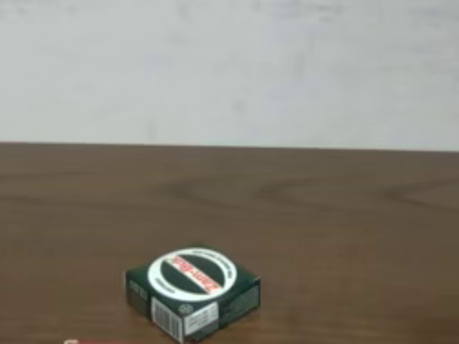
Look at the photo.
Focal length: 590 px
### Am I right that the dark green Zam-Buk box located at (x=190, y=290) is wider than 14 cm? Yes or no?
No

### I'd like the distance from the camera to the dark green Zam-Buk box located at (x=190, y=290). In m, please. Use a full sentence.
From where the picture was taken, the dark green Zam-Buk box located at (x=190, y=290) is about 0.363 m away.

